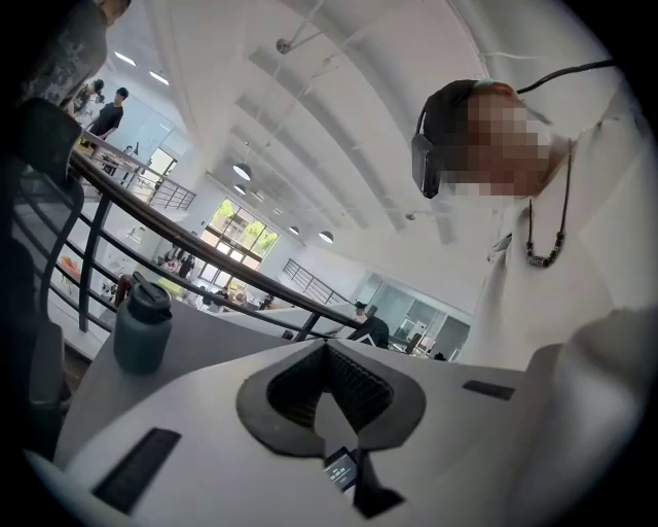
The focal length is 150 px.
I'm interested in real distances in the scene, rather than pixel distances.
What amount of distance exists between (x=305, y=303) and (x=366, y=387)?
0.894 metres

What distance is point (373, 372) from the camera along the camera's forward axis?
64mm

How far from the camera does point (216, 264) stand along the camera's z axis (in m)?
0.599

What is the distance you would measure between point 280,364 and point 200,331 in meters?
0.600

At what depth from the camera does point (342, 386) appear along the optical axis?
0.082 m

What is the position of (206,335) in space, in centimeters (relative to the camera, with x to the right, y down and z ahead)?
(-43.9, 25.9, 44.3)

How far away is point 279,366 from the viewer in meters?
0.068

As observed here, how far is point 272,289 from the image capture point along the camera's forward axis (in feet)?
2.574

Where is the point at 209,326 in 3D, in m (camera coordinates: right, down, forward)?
(-0.462, 0.247, 0.489)

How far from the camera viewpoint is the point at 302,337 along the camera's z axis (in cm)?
106.9

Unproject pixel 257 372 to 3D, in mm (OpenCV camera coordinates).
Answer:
(-34, 52, 62)

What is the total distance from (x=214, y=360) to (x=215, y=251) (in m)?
0.442

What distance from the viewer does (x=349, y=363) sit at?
7.9cm

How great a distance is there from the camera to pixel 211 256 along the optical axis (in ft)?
1.905

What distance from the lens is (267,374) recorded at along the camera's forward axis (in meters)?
0.062
